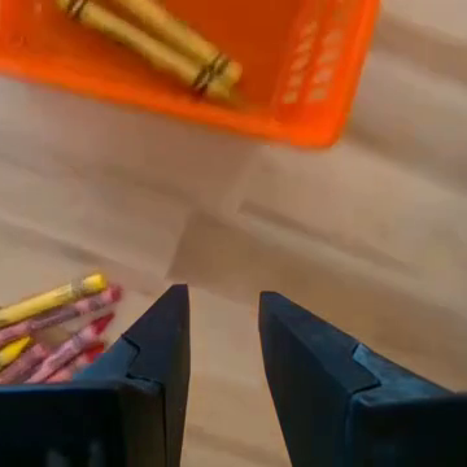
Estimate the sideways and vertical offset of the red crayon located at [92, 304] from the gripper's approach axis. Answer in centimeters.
The in-plane displacement from the gripper axis to the red crayon located at [92, 304] amounts to 6.2 cm to the left and 5.3 cm down.
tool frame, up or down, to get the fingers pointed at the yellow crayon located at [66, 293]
For pointing at the yellow crayon located at [66, 293], the required vertical shift in gripper coordinates is down.
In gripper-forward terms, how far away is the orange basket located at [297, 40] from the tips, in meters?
The orange basket located at [297, 40]: 0.106 m.
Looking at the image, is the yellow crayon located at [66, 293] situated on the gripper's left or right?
Left!
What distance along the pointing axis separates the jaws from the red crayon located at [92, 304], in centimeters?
It's 9.3 cm.
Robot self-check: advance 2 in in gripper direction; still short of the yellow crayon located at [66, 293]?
Yes
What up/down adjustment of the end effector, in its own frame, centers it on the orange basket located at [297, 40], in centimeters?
The up/down offset of the orange basket located at [297, 40] from the tool axis, in gripper coordinates, is 7.1 cm up.
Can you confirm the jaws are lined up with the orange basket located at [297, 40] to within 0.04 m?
No
